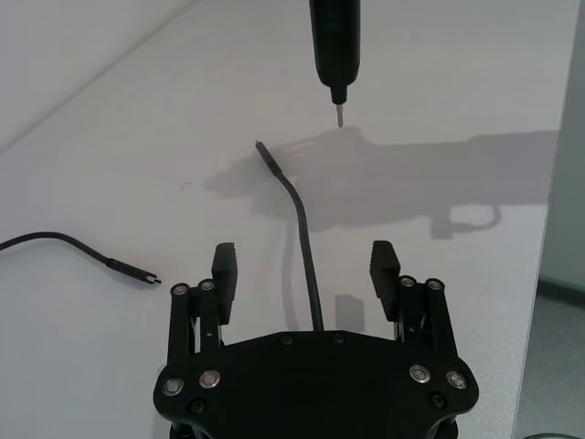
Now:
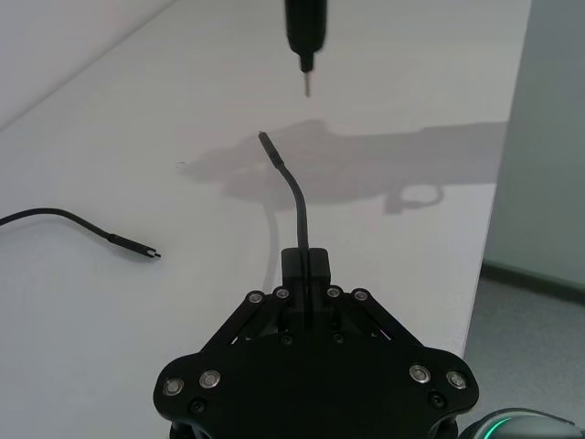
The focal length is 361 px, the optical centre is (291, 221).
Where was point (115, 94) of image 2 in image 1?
[122, 103]
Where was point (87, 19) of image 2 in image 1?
[96, 25]
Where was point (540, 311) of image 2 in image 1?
[581, 324]
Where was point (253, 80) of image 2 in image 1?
[267, 84]
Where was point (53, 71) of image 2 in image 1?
[60, 81]
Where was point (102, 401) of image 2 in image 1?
out of view
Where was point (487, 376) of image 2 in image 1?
[522, 394]
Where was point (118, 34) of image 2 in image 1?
[129, 39]
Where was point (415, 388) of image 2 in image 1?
on the gripper
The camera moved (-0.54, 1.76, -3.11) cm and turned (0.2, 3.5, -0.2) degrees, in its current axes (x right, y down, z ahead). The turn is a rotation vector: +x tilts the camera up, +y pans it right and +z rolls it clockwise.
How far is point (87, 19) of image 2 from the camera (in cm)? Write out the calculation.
Same point in image 1: (96, 25)
Lens distortion: small
Without the rotation = (96, 25) rotated by (-0.2, -3.5, 0.2) degrees = (68, 19)
Disparity in x = 68 − 87 = -19 px
Pixels from centre = 68 − 291 = -223 px
Depth = (focal length × move right − pixels from centre × move ahead) ÷ disparity = (361 × (-0.54) − (-223) × (-3.11)) ÷ (-19) = (-194.94 − 693.53) ÷ (-19) = -888.47 ÷ (-19) = 46.8 cm
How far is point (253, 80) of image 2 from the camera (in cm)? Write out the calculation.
Same point in image 1: (267, 84)
Lens distortion: small
Without the rotation = (267, 84) rotated by (-0.2, -3.5, 0.2) degrees = (245, 85)
Disparity in x = 245 − 253 = -8 px, too small to triangulate
Depth by eye ≈ 43.0 cm
